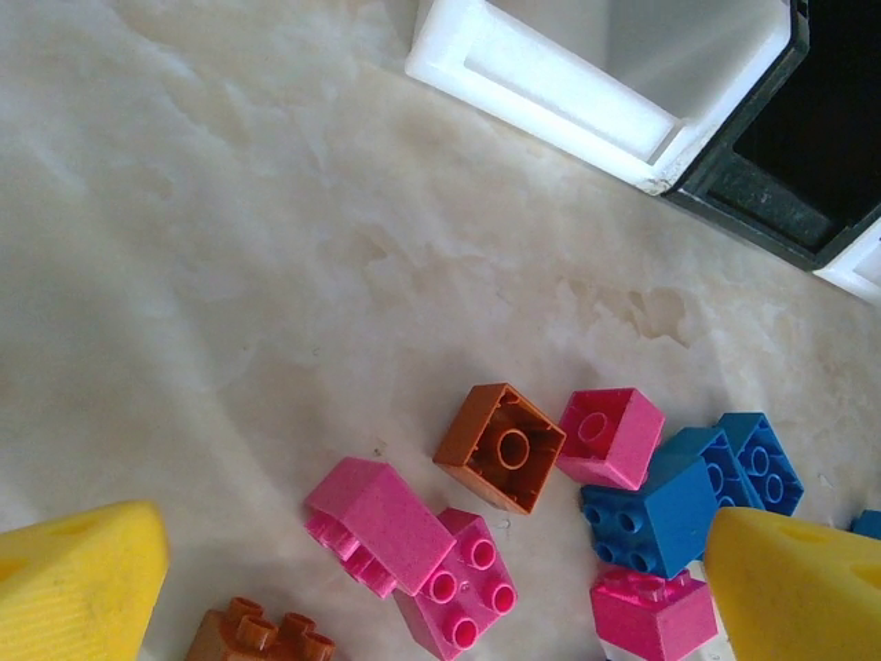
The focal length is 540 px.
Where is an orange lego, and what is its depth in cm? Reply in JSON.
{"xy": [500, 448], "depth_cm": 18.5}
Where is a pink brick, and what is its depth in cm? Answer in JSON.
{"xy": [390, 543], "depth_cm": 14.2}
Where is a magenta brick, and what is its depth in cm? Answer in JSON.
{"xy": [470, 592], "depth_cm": 16.6}
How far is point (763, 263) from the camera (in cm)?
30.7
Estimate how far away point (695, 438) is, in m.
0.23
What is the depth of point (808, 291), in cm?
32.9
